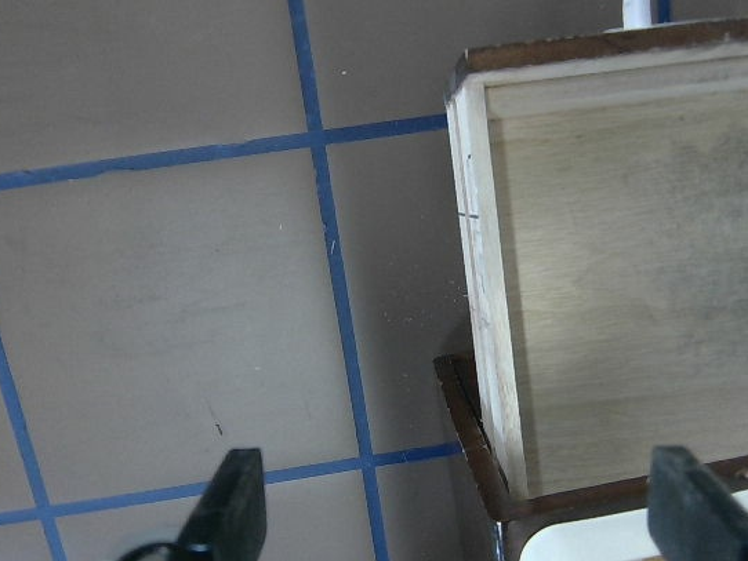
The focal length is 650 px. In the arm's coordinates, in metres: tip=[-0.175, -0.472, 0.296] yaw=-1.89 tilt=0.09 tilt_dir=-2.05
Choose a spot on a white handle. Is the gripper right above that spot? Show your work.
White handle: at (636, 2)
Going straight down, the gripper lands at: (396, 258)
Error right in the image ≈ 0.102 m
Error up in the image ≈ 0.136 m
Image right, in the arm's axes = (cos(yaw), sin(yaw)) = (cos(-1.89), sin(-1.89)) = (-0.314, -0.949)
Image up, in the arm's axes = (-sin(yaw), cos(yaw)) = (0.949, -0.314)
Move = error right · image right + error up · image up = 0.102 · (-0.314, -0.949) + 0.136 · (0.949, -0.314) = (0.097, -0.140) m
Target = tip + move = (-0.175, -0.472) + (0.097, -0.140) = (-0.078, -0.612) m
Distance to move = √(0.097² + (-0.140)²) = 0.170 m
Lined up (within 0.02 m)? 0.170 ≥ 0.02, so no
